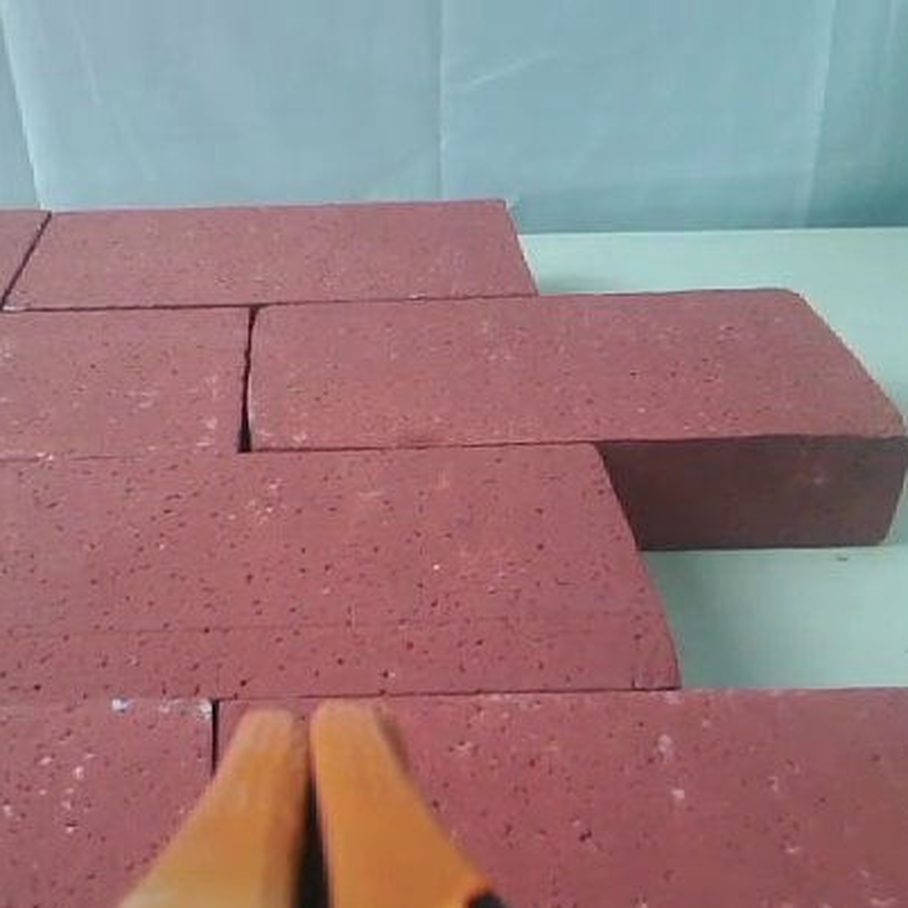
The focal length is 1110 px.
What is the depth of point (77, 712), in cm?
29.2
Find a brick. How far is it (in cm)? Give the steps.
Pixel: (741, 428)
Edges: (252, 429), (898, 415)
Apparent size = √((898 − 252)² + (429 − 415)²) = 646 px
True size ≈ 23.2 cm
Distance = focal length × true size ÷ apparent size = 1110 × 23.2 ÷ 646 = 39.9 cm
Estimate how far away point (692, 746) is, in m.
0.280
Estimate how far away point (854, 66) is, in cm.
63.9
